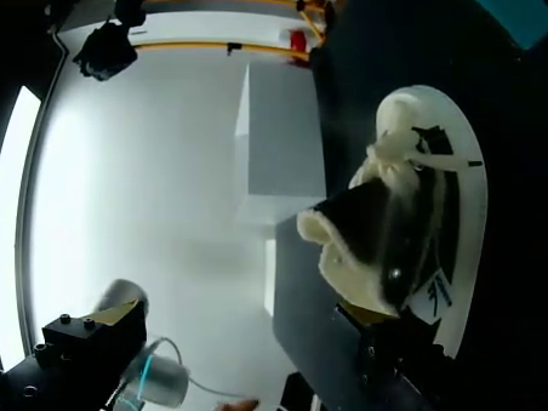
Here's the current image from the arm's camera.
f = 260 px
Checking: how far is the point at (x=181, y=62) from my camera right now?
178.9 centimeters
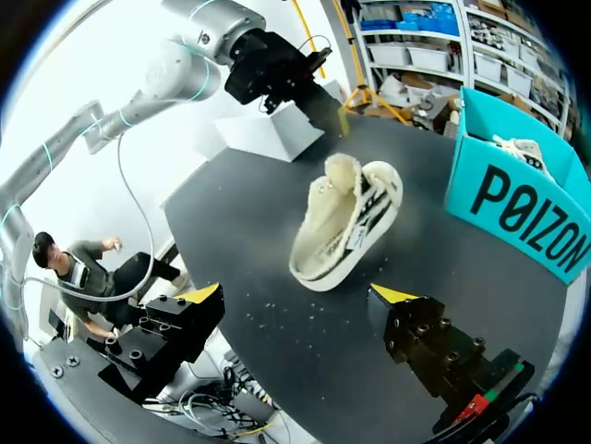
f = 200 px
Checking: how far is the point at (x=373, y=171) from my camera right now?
28.0 centimeters
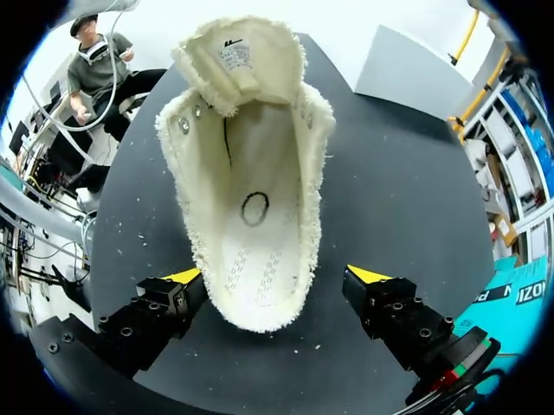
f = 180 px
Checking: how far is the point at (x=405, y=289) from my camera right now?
6.2 centimeters
